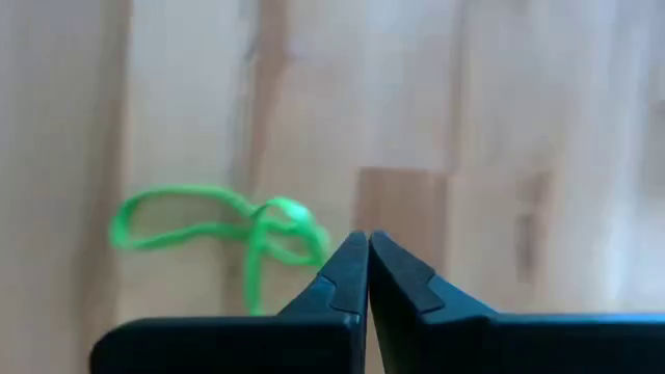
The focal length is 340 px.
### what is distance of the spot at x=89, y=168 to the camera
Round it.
12 cm

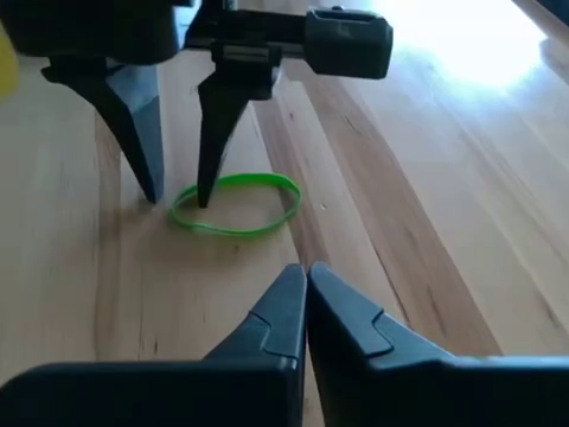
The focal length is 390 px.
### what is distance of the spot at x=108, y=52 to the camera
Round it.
10 cm

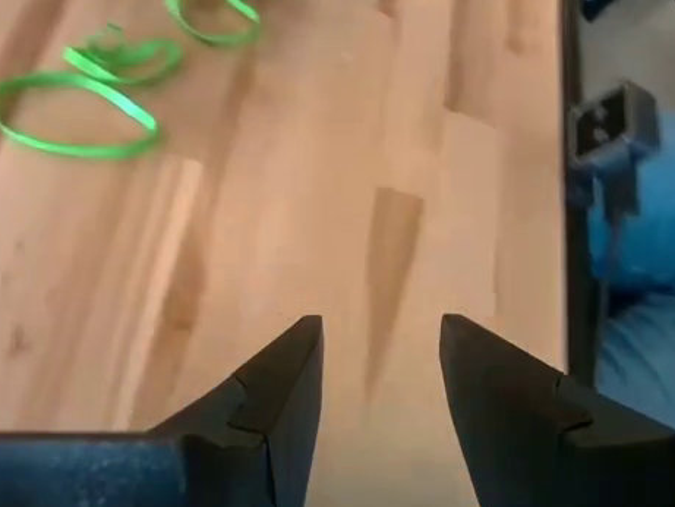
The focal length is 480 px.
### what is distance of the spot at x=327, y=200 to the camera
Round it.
26 cm

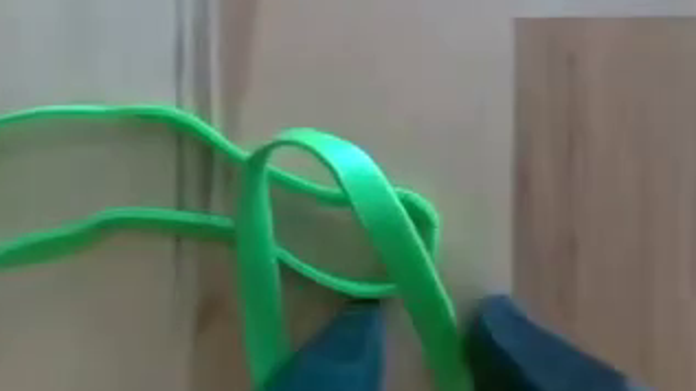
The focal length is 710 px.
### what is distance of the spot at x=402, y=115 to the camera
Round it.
11 cm

